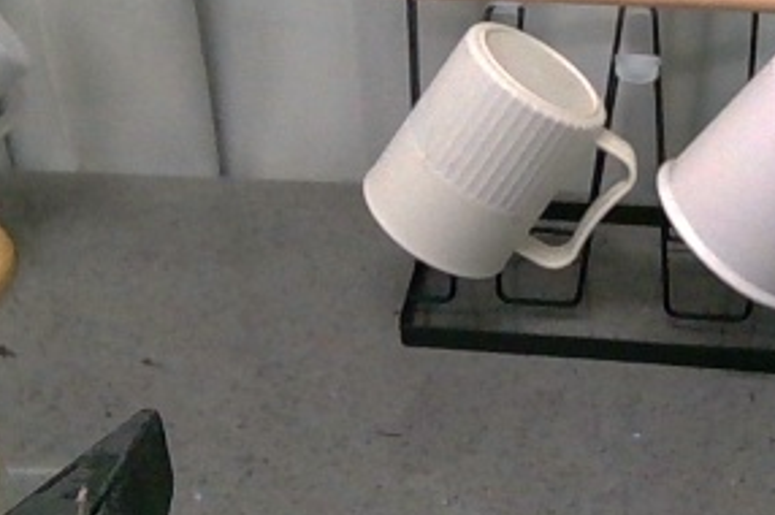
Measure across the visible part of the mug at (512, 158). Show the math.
Real size ≈ 11.4 cm
Endpoints: (435, 267), (575, 71)
Size in pixels = √((575 − 435)² + (267 − 71)²) = 241 px
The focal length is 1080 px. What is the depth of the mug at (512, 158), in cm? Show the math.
Depth = focal length × real size / size in pixels = 1080 × 11.4 / 241 = 51.1 cm
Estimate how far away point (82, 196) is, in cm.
68.7
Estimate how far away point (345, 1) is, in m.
0.642
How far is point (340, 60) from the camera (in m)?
0.664
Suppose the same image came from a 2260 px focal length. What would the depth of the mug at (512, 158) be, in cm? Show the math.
Depth = focal length × real size / size in pixels = 2260 × 11.4 / 241 = 106.9 cm
